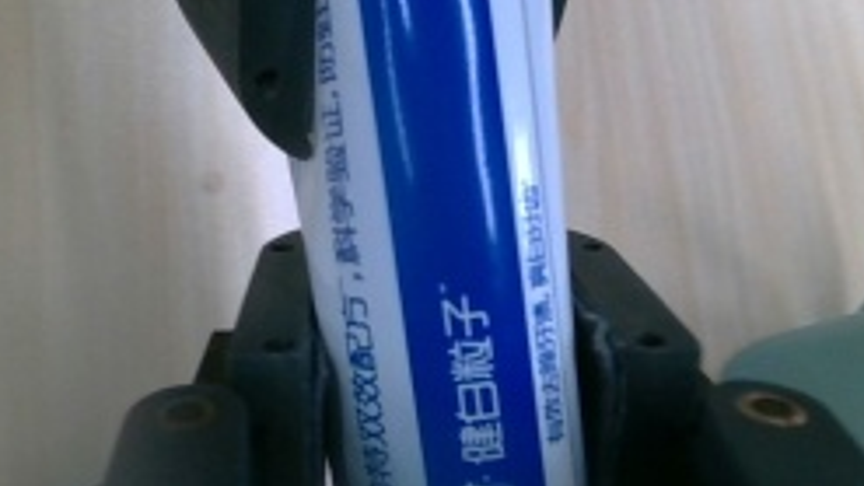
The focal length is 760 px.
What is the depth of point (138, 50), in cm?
20.1
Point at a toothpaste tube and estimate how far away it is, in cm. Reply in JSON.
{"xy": [428, 183], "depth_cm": 6.3}
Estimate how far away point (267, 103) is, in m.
0.078
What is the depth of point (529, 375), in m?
0.070
